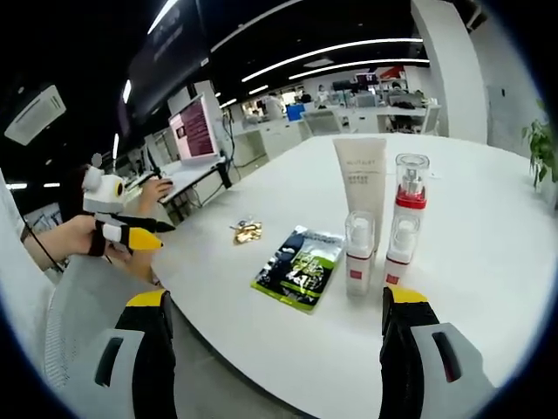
The depth gap between the point at 384,183 and the farther point at 394,128 is 233.6 cm.
In the comparison between the point at 303,204 and the point at 275,258, the closer to the camera is the point at 275,258.
The camera is separated from the point at 405,99 by 225.2 cm.
The vector from the point at 359,202 to the point at 303,204 has a length of 26.0 cm.
In this photo, of the point at 359,202 and the point at 269,202, the one closer to the camera is the point at 359,202.
Measured in 3D, the distance from the point at 269,202 to the point at 394,128 is 321.9 cm.
The point at 275,258 lies at a distance from the point at 384,183 of about 22.1 cm.
